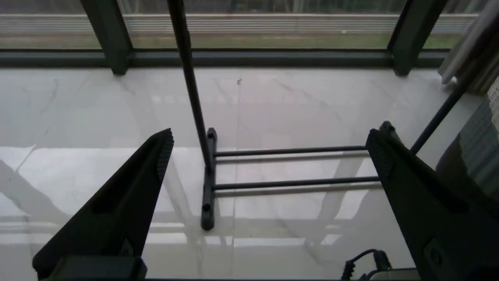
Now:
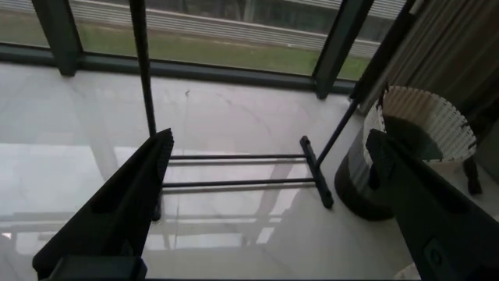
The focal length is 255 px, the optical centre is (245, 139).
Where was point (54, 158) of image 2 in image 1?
[104, 159]
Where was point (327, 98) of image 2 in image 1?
[410, 74]
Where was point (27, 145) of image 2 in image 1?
[81, 146]
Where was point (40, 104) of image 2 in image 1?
[94, 105]
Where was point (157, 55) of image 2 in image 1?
[202, 45]
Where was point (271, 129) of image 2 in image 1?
[341, 116]
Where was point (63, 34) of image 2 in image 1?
[112, 32]
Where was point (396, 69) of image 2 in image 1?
out of view
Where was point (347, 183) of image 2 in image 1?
[460, 182]
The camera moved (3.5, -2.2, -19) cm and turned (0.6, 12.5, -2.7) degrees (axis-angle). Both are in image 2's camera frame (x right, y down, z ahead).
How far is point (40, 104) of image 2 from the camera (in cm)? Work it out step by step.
In image 1: (94, 105)
Lens distortion: small
Corrected for the turn = (94, 105) rotated by (-0.6, -12.5, 2.7) degrees = (9, 92)
Parallax in x = 9 − 40 = -31 px
Pixels from centre = 9 − 245 = -236 px
Depth = (focal length × move right − pixels from centre × move ahead) / parallax = (255 × 3.5 − (-236) × (-19)) / (-31) = (892.5 − 4484) / (-31) = -3591.5 / (-31) = 115.9 cm
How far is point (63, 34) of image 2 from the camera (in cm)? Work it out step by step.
In image 1: (112, 32)
Lens distortion: small
Corrected for the turn = (112, 32) rotated by (-0.6, -12.5, 2.7) degrees = (38, 10)
Parallax in x = 38 − 63 = -25 px
Pixels from centre = 38 − 245 = -207 px
Depth = (focal length × move right − pixels from centre × move ahead) / parallax = (255 × 3.5 − (-207) × (-19)) / (-25) = (892.5 − 3933) / (-25) = -3040.5 / (-25) = 121.6 cm
